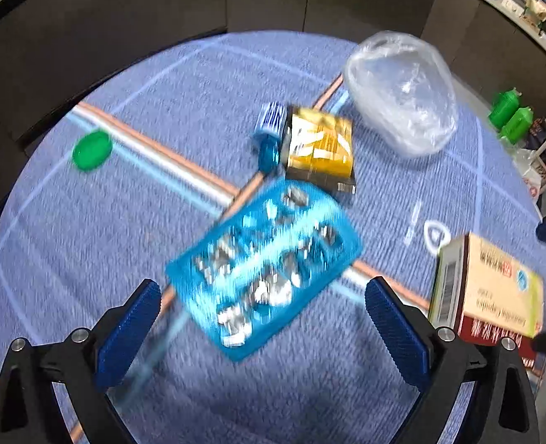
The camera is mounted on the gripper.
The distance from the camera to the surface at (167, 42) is 502 mm.
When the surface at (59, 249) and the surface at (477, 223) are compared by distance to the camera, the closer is the surface at (59, 249).
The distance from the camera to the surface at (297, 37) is 253 mm.
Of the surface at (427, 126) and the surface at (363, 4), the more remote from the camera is the surface at (363, 4).
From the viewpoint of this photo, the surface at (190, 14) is 474 mm away.
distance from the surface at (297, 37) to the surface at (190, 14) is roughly 448 mm
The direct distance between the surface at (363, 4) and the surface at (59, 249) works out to 1306 mm.
